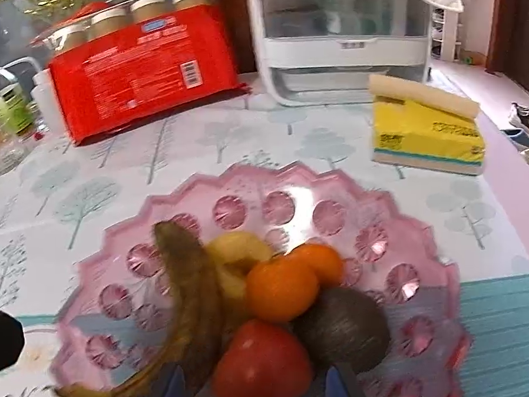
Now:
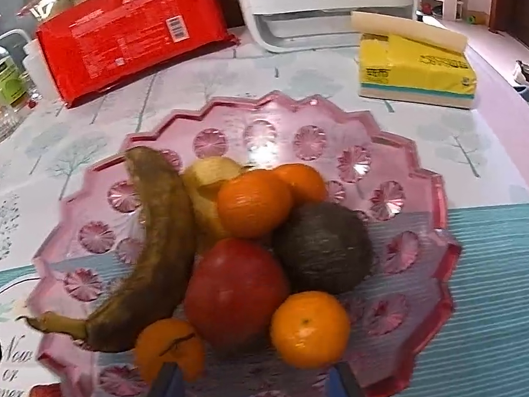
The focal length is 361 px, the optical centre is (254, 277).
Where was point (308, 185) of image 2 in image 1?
[331, 269]
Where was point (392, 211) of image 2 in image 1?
[407, 294]
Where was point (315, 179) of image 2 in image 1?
[335, 259]
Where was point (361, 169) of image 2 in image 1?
[378, 249]
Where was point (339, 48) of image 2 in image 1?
[350, 105]
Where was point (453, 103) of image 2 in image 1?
[462, 170]
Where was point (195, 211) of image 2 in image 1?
[222, 291]
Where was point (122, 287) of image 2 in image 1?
[152, 363]
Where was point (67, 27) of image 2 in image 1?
[81, 63]
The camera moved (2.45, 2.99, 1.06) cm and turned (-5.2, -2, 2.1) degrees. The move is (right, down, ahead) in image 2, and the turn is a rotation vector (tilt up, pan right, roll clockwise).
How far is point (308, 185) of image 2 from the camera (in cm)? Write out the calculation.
Same point in image 1: (331, 269)
Lens distortion: small
Corrected for the turn = (331, 269) rotated by (5.2, 2, -2.1) degrees = (344, 233)
Parallax in y = 233 - 185 = 48 px
Pixels from centre = 233 - 277 = -44 px
Depth = (focal length * move down - pixels from centre * move ahead) / parallax = (361 * 2.99 - (-44) * 1.06) / 48 = (1079.39 - (-46.64)) / 48 = 1126.03 / 48 = 23.5 cm
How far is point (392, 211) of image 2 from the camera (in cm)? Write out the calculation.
Same point in image 1: (407, 294)
Lens distortion: too large to triangulate
Depth by eye: about 22.1 cm
